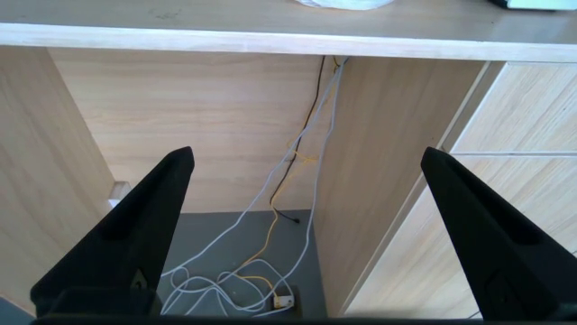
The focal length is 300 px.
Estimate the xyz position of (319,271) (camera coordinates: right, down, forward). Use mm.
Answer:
(132, 368, 1101)

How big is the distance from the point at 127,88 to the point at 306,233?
2.570ft

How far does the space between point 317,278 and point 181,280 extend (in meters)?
0.48

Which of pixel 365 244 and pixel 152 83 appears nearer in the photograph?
pixel 365 244

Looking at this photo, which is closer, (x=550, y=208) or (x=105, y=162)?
(x=550, y=208)

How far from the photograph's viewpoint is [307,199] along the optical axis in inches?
47.29

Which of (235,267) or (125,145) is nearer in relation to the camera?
(125,145)

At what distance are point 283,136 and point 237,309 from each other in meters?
0.60

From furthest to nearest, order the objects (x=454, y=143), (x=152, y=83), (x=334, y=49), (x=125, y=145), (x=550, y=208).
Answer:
(x=125, y=145) → (x=152, y=83) → (x=550, y=208) → (x=454, y=143) → (x=334, y=49)

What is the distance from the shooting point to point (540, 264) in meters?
0.07

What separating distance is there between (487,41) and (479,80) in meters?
0.05

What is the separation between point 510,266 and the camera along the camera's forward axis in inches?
3.15

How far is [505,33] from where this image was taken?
307 millimetres

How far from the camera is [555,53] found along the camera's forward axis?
1.009 feet

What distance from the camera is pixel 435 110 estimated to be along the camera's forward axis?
0.41 m

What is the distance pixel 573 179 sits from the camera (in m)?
0.50

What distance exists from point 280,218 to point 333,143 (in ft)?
1.48

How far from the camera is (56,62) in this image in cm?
73.8

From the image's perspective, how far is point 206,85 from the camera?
809 millimetres

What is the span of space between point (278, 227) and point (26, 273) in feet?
2.46

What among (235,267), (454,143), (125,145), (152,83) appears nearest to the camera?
(454,143)

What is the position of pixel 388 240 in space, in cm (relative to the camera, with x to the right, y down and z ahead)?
(19.6, 13.0, 56.1)

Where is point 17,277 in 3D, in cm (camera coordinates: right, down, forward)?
(-57.6, 22.9, 65.8)
